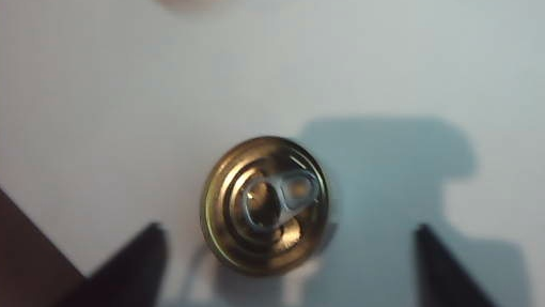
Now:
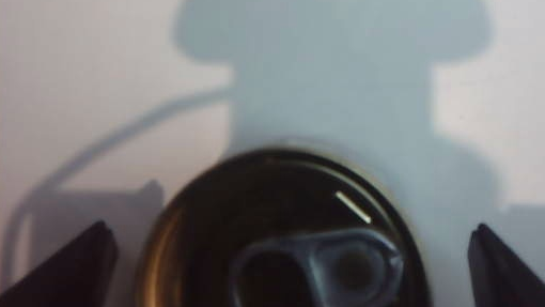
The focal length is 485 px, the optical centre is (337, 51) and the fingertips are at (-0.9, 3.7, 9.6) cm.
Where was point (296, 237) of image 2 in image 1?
[273, 176]
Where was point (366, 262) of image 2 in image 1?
[303, 184]
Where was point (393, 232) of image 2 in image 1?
[315, 172]
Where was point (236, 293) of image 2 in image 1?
[246, 205]
